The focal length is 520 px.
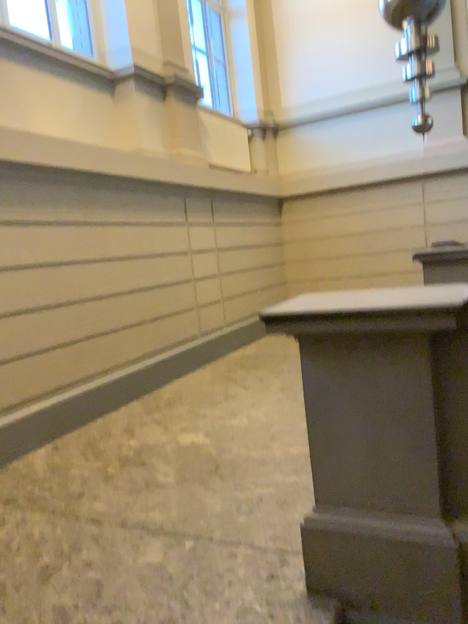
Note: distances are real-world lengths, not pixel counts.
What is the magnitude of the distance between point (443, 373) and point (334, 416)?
364 millimetres

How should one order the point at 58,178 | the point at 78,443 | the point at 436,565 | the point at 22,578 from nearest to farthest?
1. the point at 436,565
2. the point at 22,578
3. the point at 78,443
4. the point at 58,178

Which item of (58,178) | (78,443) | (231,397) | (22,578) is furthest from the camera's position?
(231,397)

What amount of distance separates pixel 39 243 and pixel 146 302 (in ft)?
4.42

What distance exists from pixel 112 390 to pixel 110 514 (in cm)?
188

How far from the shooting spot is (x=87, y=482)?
286cm

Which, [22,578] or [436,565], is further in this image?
[22,578]

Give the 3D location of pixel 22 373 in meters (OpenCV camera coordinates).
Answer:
(-1.43, 0.46, 3.52)

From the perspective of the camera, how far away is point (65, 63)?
459 cm

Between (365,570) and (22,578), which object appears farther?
(22,578)

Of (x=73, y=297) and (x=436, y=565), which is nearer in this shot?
(x=436, y=565)

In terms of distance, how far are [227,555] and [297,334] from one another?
39.4 inches

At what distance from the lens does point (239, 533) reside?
2.17 meters

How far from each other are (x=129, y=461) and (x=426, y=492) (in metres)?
1.98

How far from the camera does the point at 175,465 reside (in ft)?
9.69

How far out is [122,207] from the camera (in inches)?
181

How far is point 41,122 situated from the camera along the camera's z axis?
4.24m

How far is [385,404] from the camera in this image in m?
1.59

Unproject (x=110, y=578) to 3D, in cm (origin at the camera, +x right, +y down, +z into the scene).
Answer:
(-47, 104, 197)

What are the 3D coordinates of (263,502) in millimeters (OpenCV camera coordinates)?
(141, 915, 2408)

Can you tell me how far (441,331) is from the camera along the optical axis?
1.48 meters

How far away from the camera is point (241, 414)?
376 centimetres

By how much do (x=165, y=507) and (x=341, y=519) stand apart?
108cm
